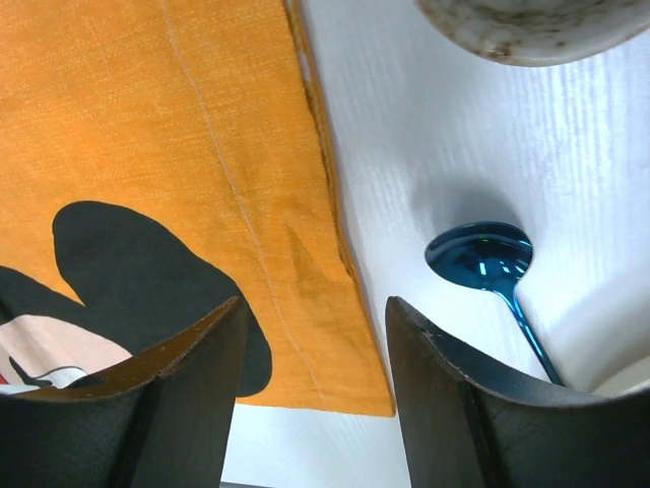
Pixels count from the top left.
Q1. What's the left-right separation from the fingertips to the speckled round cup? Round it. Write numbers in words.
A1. right: five centimetres

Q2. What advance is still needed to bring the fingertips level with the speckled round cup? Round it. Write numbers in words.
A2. two centimetres

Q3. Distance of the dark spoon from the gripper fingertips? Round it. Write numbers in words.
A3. seven centimetres

